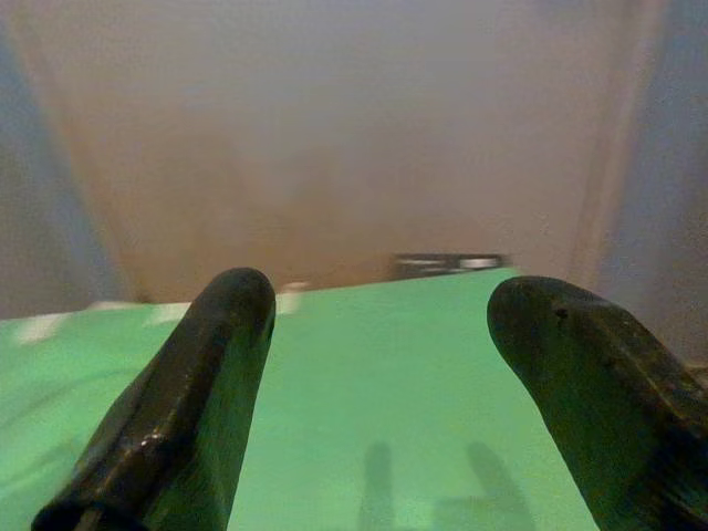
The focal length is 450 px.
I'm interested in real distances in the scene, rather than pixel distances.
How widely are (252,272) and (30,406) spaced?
38.1 cm

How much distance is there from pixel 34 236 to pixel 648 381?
1024 mm

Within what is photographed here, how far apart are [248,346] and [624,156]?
0.77 m

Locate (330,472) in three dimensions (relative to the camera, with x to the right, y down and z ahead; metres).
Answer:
(-0.011, 0.137, 0.287)

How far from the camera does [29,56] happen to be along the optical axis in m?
0.75

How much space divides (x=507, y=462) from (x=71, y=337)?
1.383 feet

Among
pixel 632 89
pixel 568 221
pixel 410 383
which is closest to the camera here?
pixel 410 383

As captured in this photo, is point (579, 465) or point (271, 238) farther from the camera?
point (271, 238)

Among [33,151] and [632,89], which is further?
[33,151]

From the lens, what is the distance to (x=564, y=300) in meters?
0.08

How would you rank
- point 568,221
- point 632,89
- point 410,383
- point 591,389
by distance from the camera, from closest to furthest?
point 591,389
point 410,383
point 632,89
point 568,221

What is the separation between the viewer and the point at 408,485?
0.27 m

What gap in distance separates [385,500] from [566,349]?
0.23 meters

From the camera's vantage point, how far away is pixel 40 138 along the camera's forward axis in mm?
830

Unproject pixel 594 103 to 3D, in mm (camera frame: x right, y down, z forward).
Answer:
(366, -232, 654)

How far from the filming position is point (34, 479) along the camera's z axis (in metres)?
0.31

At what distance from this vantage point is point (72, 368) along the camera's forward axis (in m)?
0.41

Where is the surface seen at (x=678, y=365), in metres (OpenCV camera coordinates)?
(0.048, 0.015, 0.064)

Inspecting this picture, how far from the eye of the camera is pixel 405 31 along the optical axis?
63.9cm

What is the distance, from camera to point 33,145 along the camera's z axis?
83.7 cm

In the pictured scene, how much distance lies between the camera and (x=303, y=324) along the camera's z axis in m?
0.43

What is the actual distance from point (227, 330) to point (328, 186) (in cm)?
73.1
